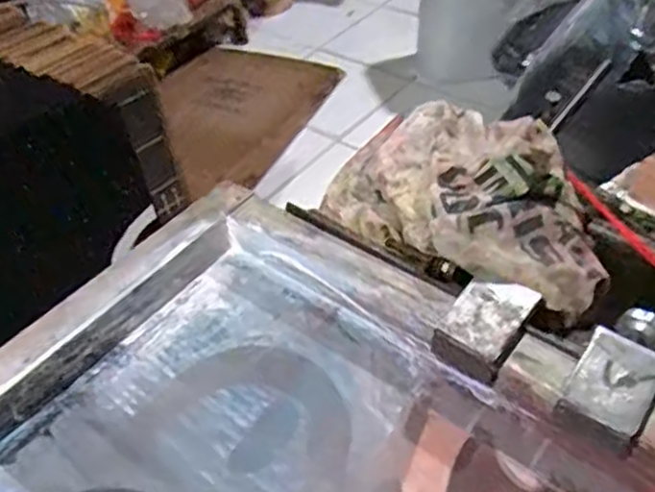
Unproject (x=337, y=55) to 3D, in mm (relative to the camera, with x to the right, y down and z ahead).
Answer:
(33, -626, 2250)

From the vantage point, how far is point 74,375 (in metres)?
0.54

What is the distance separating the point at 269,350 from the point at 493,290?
0.19m

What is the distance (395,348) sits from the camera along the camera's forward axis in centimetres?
55.7

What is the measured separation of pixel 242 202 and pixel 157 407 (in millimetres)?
206

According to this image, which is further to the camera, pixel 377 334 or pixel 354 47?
pixel 354 47

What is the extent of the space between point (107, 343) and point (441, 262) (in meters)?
0.28

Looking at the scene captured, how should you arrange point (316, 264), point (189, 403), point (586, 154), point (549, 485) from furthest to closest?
1. point (586, 154)
2. point (316, 264)
3. point (189, 403)
4. point (549, 485)

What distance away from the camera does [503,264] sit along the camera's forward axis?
546 mm

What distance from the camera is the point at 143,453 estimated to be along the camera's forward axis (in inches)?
19.89

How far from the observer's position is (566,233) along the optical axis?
572 millimetres

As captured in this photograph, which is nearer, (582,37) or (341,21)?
(582,37)

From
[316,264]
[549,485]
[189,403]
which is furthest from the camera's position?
[316,264]

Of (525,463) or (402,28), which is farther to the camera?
(402,28)

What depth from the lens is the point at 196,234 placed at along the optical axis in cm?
61.1

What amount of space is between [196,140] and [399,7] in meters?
0.88

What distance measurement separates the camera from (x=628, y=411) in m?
0.45

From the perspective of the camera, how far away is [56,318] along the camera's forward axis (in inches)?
21.57

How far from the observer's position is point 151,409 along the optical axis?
1.740ft

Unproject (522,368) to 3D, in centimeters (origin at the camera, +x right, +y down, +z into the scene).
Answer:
(14.1, 8.9, 49.6)

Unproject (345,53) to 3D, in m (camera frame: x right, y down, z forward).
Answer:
(0.058, -0.633, 2.253)

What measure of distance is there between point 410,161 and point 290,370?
9.12 inches

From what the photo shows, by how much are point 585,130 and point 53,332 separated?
0.86 meters
